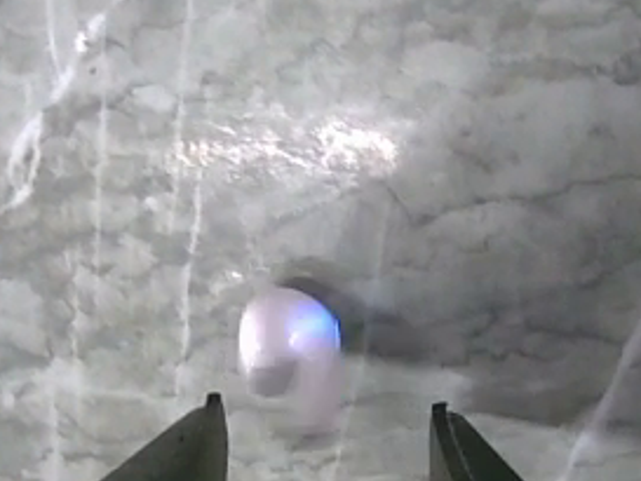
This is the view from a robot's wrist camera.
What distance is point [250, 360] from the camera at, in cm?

It's 16.6cm away.

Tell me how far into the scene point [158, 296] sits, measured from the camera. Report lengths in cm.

17.3cm or so.

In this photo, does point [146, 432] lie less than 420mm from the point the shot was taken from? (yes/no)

yes

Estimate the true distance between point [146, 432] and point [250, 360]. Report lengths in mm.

39mm or so.

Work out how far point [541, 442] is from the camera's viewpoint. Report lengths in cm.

Roughly 15.3cm from the viewpoint.

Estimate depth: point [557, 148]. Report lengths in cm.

Point [557, 148] sits about 13.0cm away.

